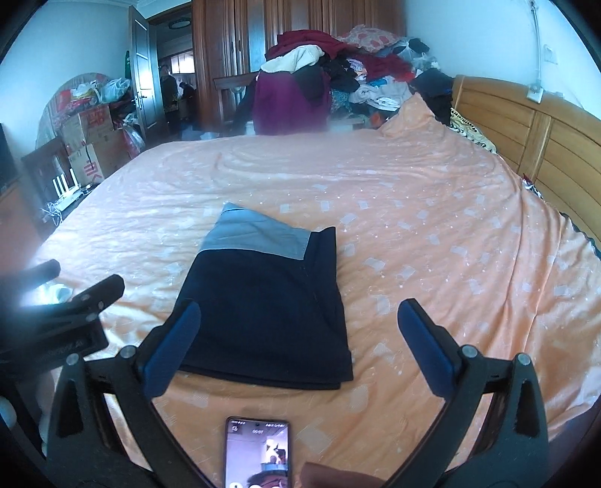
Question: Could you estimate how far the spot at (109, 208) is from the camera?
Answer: 60.6 centimeters.

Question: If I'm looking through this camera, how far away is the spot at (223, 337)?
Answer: 27.4 centimeters.

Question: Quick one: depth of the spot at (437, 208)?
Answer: 52.3 centimeters.

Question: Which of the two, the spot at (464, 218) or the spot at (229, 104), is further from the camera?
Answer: The spot at (229, 104).

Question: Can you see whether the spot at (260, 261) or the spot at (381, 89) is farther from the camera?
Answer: The spot at (381, 89).

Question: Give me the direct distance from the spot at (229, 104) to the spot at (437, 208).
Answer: 189.3 centimeters.

